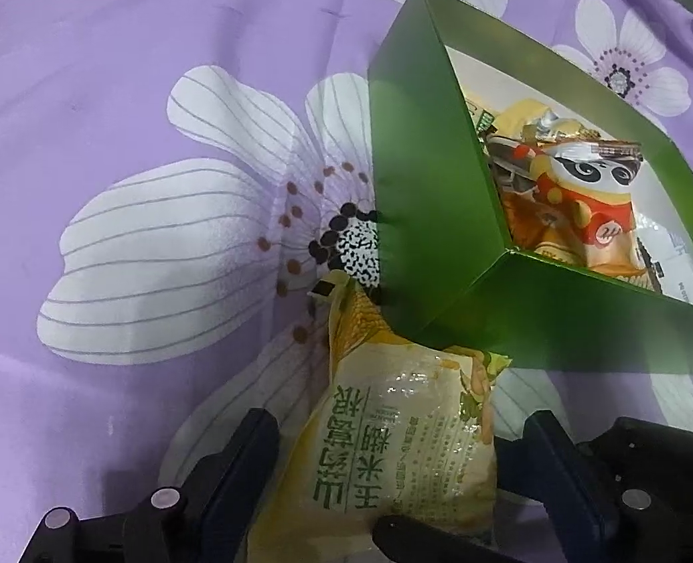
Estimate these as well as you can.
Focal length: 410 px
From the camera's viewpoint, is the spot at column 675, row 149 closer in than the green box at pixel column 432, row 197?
No.
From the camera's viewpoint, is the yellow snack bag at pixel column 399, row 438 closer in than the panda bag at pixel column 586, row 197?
Yes.
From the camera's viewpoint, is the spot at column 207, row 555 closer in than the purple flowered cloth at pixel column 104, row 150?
Yes.
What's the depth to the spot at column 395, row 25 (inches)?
8.0 in.
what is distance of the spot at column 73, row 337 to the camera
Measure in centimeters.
10.6 cm.
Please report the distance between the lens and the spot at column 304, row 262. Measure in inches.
5.8 in.
